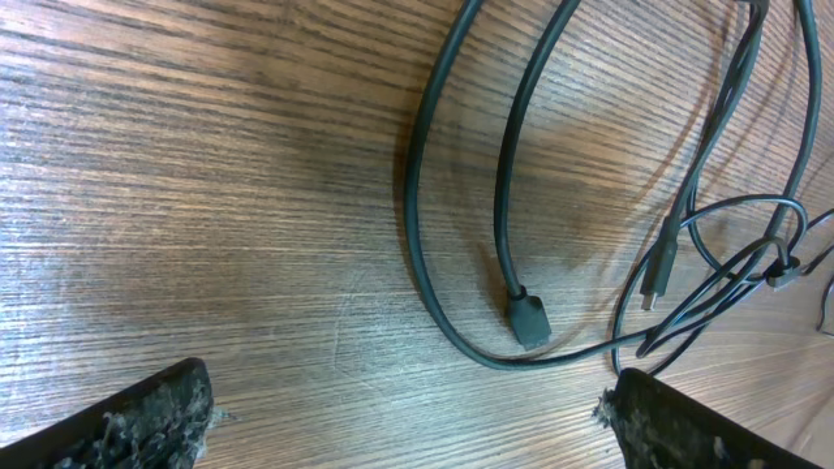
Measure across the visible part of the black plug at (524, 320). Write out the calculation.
Real size: about 1.4 cm
Endpoints: (511, 325), (545, 313)
Size in pixels = sqrt((545 - 511)^2 + (325 - 313)^2) = 36 px
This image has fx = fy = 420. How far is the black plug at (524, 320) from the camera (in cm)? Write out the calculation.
Depth = focal length * real size / size in pixels = 420 * 1.4 / 36 = 16.3 cm
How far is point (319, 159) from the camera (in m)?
0.10
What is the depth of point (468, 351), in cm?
16.4
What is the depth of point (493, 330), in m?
0.17
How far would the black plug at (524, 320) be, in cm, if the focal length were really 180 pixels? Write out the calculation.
Depth = focal length * real size / size in pixels = 180 * 1.4 / 36 = 7.0 cm
